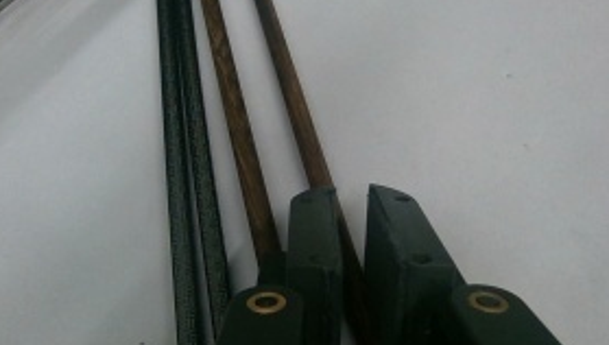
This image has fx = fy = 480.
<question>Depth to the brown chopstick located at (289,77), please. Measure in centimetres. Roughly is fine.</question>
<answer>That's 13 cm.</answer>
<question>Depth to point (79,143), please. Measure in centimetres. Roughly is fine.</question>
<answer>That's 13 cm.</answer>
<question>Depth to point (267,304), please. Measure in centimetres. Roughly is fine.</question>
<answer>That's 7 cm.</answer>
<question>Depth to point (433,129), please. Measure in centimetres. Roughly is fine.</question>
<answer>That's 13 cm.</answer>
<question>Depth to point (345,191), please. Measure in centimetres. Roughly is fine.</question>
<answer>That's 12 cm.</answer>
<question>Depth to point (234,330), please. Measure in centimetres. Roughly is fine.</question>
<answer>That's 6 cm.</answer>
